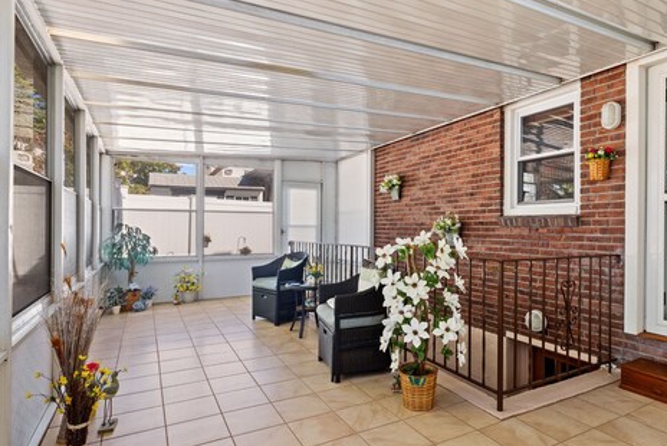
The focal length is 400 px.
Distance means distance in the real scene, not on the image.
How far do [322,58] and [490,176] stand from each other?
90.4 inches

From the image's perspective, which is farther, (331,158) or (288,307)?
(331,158)

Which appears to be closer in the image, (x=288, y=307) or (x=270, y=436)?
(x=270, y=436)

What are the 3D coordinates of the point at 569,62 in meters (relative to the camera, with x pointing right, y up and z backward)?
(1.87, 1.26, -2.96)

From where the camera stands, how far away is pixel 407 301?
2681 millimetres

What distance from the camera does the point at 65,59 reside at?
10.5 ft

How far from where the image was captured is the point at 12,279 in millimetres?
2067

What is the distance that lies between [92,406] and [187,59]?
238 centimetres

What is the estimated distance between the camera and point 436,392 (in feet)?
9.46

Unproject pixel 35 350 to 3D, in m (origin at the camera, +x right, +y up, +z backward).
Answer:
(-1.78, -0.77, -2.58)

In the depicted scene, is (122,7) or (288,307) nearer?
(122,7)

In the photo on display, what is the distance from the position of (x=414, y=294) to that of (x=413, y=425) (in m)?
0.81

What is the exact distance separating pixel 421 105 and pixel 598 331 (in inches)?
108

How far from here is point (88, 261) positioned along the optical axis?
518 cm

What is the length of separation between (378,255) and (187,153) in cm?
513

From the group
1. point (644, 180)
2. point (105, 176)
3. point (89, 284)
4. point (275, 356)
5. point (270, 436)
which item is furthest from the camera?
point (105, 176)

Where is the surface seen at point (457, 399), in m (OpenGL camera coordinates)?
(0.91, -1.27, -2.77)

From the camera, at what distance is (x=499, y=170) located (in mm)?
4131

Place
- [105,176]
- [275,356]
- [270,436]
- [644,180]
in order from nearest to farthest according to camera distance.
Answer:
[270,436]
[644,180]
[275,356]
[105,176]

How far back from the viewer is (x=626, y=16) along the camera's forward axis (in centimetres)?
228

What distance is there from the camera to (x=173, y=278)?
686 centimetres

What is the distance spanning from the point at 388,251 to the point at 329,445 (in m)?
1.22

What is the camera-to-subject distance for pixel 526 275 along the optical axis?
374cm
